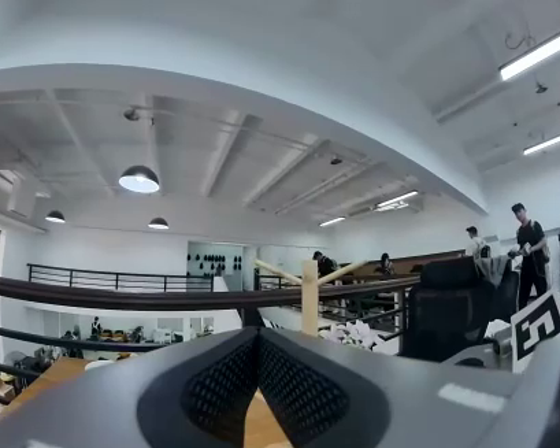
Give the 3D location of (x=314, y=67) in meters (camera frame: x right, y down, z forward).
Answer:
(0.321, -1.334, 1.537)

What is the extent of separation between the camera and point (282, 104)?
1.251 meters

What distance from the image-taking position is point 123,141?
10.694ft

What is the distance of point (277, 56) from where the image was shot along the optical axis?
4.454 feet

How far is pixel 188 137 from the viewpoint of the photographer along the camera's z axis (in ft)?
11.957

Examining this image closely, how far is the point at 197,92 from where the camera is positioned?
107.0 cm

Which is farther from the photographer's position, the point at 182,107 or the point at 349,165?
the point at 349,165

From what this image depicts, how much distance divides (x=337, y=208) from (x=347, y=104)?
5.718 metres

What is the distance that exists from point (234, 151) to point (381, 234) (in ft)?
17.712

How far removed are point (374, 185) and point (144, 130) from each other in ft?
18.887

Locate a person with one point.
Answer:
(527, 247)

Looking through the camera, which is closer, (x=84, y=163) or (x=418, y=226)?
(x=84, y=163)

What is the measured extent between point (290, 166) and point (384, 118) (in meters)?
2.845

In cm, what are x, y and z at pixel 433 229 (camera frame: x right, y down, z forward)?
(454.7, 13.9, 548.5)

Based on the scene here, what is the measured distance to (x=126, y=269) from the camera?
16.703 ft

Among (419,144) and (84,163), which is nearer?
(419,144)

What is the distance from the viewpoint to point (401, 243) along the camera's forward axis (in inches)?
243.07

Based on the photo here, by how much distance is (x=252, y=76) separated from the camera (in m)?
1.168
